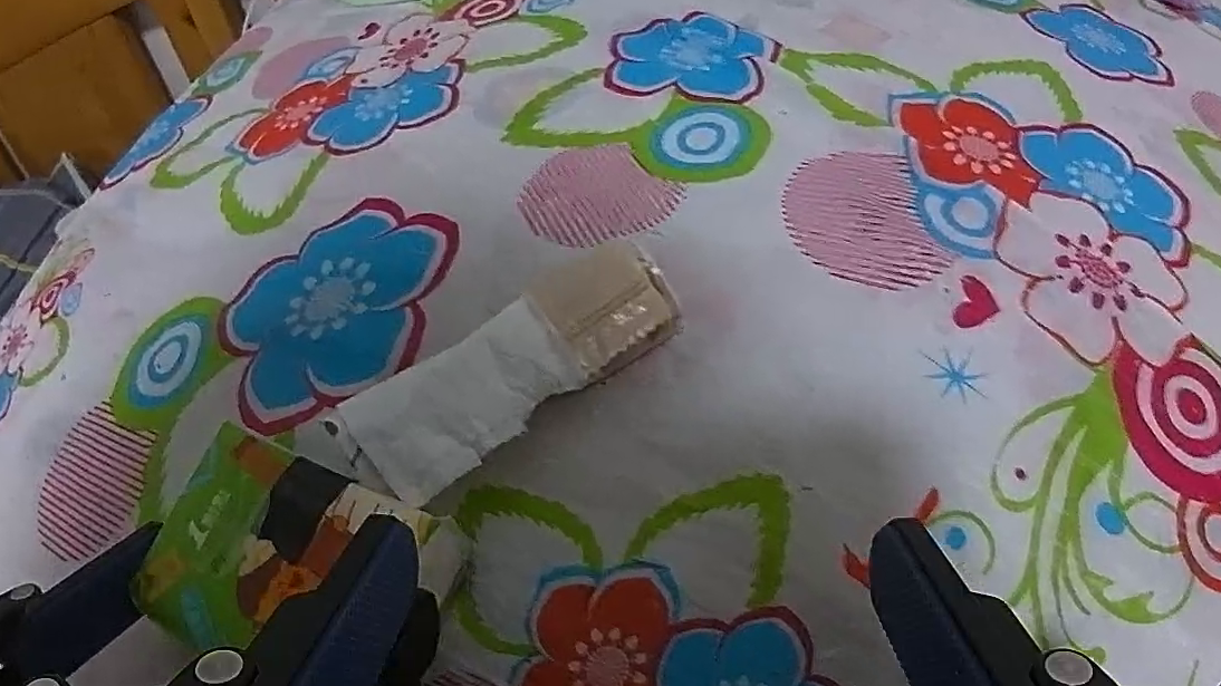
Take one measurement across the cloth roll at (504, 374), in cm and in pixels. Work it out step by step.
True size ~ 8.7 cm
Edges: (356, 471), (661, 273)
Size in the image = sqrt((661 - 356)**2 + (471 - 273)**2) = 364 px
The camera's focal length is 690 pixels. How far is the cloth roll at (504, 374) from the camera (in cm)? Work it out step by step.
Distance from the camera = focal length * true size / size in the image = 690 * 8.7 / 364 = 16.5 cm
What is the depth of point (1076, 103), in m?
0.234
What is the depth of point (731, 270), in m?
0.192
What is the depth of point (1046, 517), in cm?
13.5
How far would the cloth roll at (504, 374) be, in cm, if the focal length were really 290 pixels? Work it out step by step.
Distance from the camera = focal length * true size / size in the image = 290 * 8.7 / 364 = 6.9 cm
